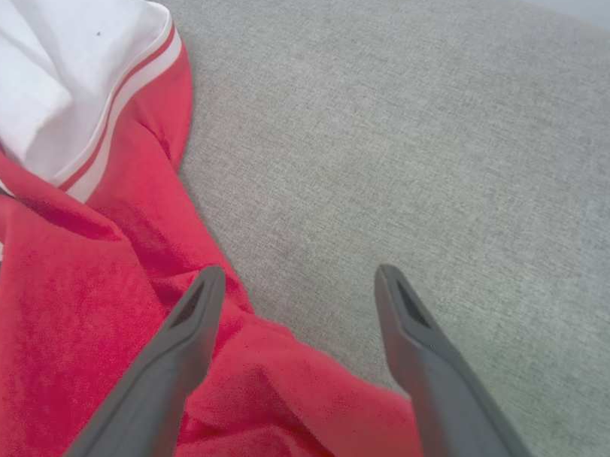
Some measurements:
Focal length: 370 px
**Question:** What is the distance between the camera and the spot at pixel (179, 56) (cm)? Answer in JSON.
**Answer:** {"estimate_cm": 20.8}

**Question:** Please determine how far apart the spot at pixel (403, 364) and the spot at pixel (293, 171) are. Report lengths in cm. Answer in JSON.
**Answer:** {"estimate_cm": 13.6}

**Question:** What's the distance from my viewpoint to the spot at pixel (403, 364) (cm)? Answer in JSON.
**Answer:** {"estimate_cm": 8.5}

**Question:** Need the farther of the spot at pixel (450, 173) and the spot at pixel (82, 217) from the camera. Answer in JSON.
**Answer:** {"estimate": "spot at pixel (450, 173)"}

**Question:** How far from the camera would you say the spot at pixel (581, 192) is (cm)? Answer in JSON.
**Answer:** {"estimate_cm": 19.3}

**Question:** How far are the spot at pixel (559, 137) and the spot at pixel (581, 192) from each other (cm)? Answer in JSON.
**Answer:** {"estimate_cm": 3.5}

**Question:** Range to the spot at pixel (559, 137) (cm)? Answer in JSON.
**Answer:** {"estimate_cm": 20.7}

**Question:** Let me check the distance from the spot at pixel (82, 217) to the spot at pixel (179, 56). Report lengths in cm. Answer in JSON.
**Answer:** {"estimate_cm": 11.5}

